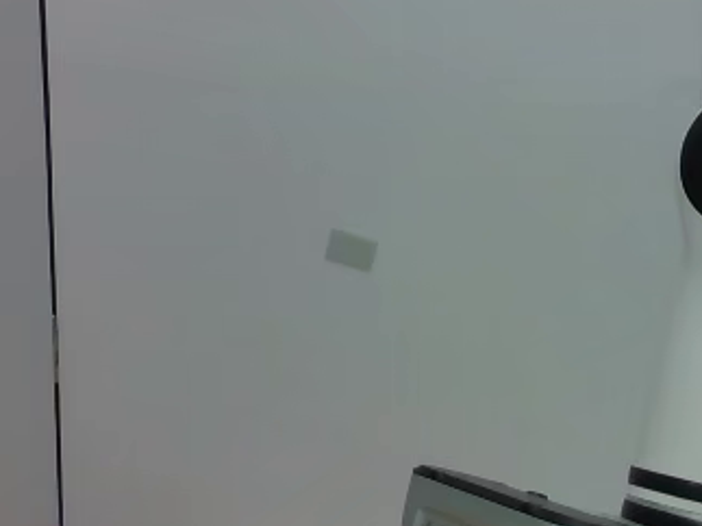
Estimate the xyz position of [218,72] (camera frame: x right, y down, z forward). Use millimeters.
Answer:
(-80, -116, 808)

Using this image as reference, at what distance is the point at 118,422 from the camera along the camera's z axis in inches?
33.90

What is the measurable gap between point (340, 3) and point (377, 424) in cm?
25.9

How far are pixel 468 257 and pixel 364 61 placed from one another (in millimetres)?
132

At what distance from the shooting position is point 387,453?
0.825 m

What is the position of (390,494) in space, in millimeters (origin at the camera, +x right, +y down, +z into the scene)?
(25, 146, 829)

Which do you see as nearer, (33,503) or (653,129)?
(653,129)

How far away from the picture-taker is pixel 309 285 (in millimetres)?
818

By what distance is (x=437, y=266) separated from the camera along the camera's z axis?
798mm

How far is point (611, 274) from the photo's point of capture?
2.543 feet

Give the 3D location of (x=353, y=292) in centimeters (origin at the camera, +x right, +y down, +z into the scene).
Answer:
(0.1, 1.8, 81.3)

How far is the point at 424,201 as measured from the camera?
0.794 m

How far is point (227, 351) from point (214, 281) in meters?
0.045

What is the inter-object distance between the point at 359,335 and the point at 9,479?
23.2 cm

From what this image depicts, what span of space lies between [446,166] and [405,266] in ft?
0.217

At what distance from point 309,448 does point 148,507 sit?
119 millimetres

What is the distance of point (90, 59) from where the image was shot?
2.700 feet

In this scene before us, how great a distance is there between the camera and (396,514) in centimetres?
82.9

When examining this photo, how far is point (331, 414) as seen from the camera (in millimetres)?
829
